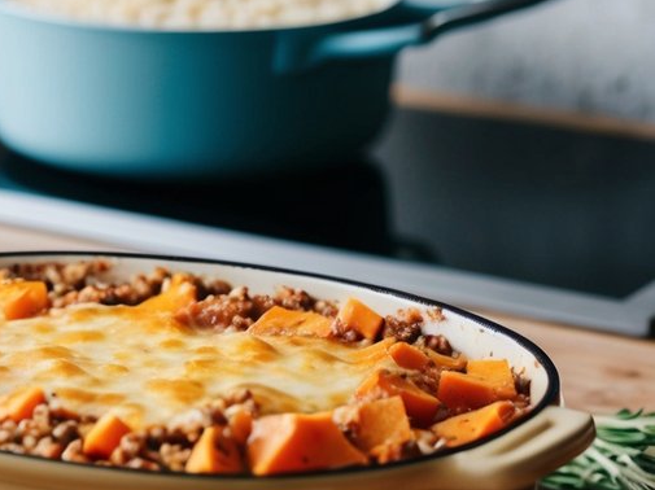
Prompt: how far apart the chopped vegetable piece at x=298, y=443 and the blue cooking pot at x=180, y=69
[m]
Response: 0.57 m

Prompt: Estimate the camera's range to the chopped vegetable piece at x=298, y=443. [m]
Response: 1.07 m

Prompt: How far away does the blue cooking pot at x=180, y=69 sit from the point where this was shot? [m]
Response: 1.63 m

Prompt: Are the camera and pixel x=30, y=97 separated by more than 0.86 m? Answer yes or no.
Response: yes

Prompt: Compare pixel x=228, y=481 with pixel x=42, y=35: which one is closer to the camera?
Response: pixel x=228, y=481

